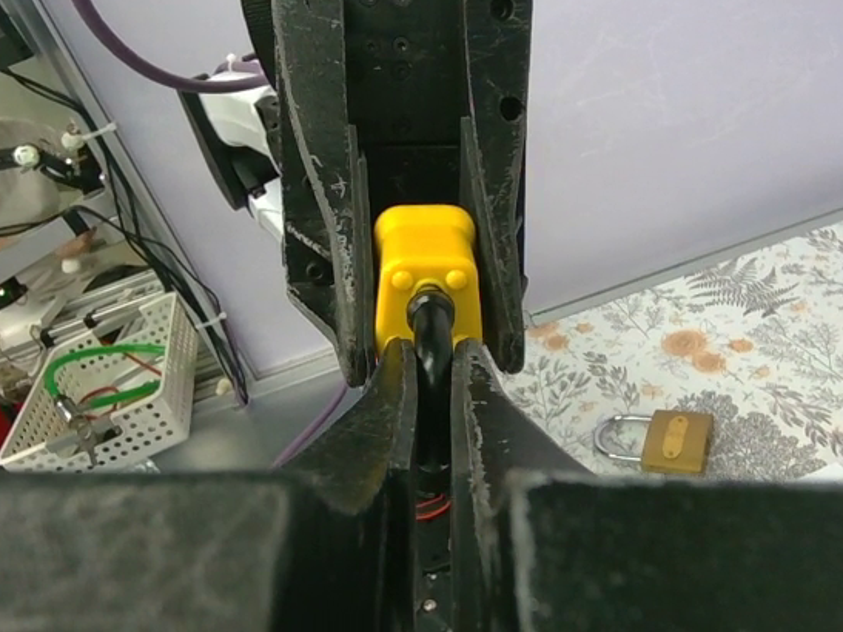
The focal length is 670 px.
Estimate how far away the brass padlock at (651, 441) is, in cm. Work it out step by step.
Actual size: about 10.3 cm
Edges: (594, 441), (709, 441)
Size in pixels = 709 - 594 = 115 px
Depth = focal length * actual size / size in pixels = 670 * 10.3 / 115 = 60.0 cm
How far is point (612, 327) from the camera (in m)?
0.76
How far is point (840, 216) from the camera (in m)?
0.81
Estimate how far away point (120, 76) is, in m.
0.72
